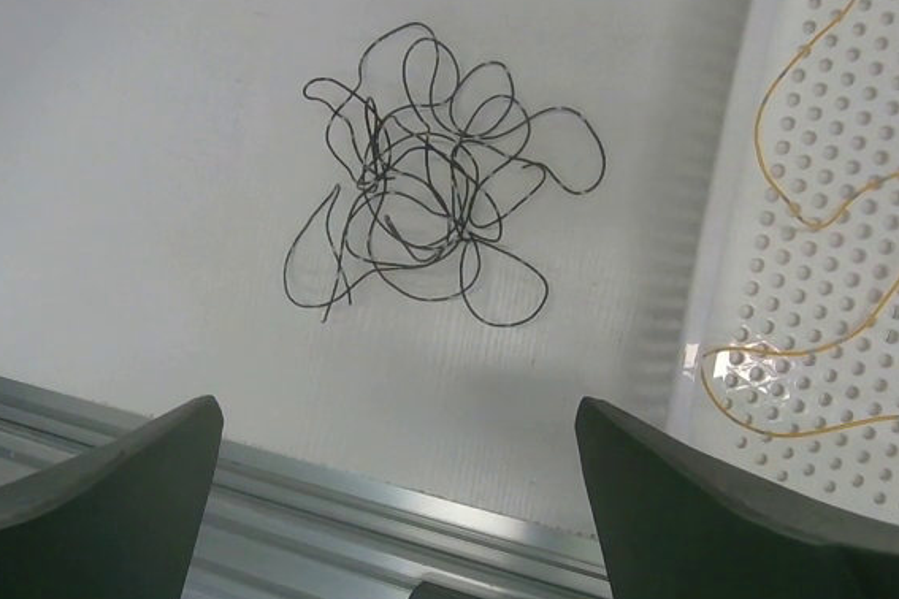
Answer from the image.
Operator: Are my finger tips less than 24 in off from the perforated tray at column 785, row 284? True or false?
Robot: True
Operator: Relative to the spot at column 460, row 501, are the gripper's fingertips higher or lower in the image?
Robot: Higher
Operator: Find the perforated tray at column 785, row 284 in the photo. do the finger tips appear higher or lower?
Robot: Lower
